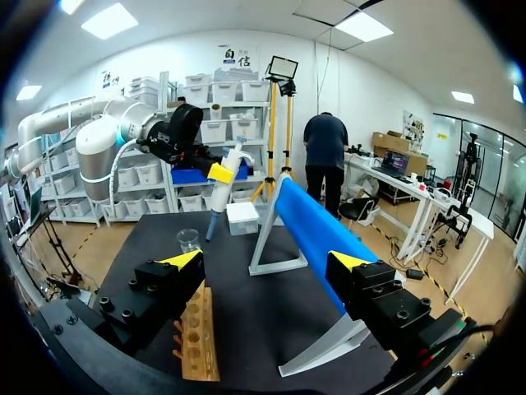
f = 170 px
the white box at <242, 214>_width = 10.5 centimeters
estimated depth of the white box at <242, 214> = 61.0 centimeters
